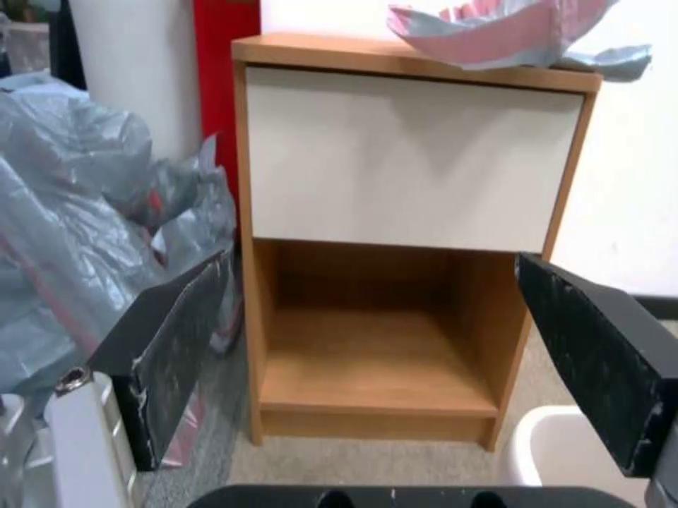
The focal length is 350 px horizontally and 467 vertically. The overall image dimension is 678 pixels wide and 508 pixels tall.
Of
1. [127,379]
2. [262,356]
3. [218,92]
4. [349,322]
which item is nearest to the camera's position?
[127,379]

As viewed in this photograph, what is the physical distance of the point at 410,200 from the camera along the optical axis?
40.8cm

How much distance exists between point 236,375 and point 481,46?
0.561m

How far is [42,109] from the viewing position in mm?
653

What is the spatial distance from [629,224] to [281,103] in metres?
0.856

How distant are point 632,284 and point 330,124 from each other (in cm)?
90.1

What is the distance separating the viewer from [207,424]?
571 millimetres

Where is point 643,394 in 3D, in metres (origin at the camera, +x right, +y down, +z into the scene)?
(0.064, 0.022, 0.073)

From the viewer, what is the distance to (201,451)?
538mm

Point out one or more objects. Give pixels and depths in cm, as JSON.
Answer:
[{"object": "bag", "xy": [495, 32], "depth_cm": 29.2}]

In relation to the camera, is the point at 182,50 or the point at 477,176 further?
the point at 182,50

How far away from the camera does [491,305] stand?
0.573m

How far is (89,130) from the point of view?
0.695 meters

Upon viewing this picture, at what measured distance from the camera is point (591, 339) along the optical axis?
8.7 centimetres

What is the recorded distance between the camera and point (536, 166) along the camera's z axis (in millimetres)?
395

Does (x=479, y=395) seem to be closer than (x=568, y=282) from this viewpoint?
No

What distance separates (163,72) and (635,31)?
3.421 ft

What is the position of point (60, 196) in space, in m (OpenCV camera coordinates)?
(-0.362, -0.058, 0.441)
